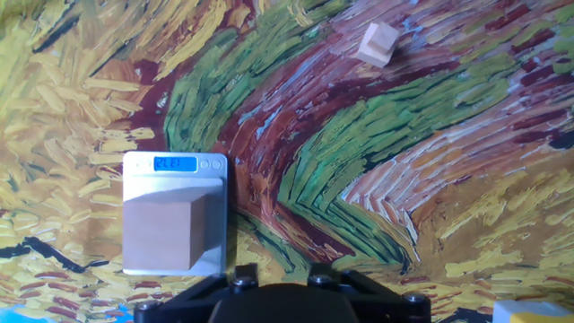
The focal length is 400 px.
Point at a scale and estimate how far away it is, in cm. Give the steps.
Location: (174, 180)
Edges: (123, 213), (226, 213)
Span in the image = 226 - 123 = 103 px
Real span ≈ 10.0 cm
Depth = focal length * real span / span in the image = 400 * 10.0 / 103 = 38.8 cm
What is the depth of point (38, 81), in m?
0.417
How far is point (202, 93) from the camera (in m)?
0.414
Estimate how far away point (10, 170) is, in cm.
42.0
